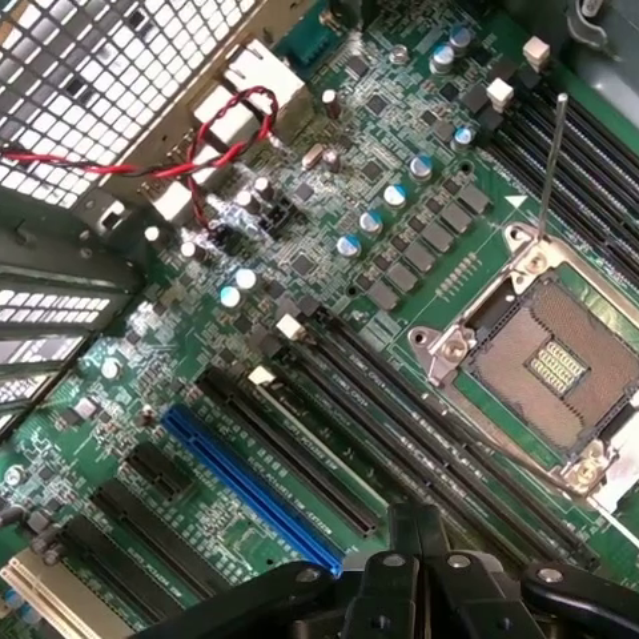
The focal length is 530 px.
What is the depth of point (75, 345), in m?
0.20
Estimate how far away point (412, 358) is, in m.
0.21
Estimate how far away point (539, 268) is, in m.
0.20
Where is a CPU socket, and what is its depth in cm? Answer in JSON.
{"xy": [563, 364], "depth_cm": 20.7}
